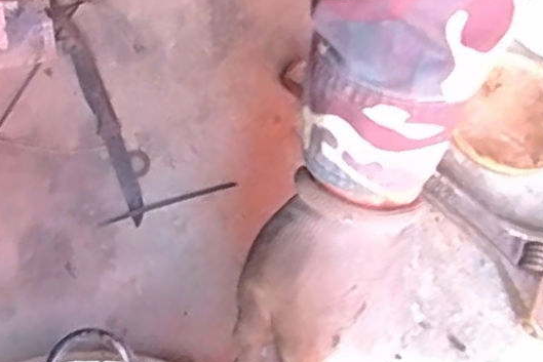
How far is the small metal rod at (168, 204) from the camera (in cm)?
55.1
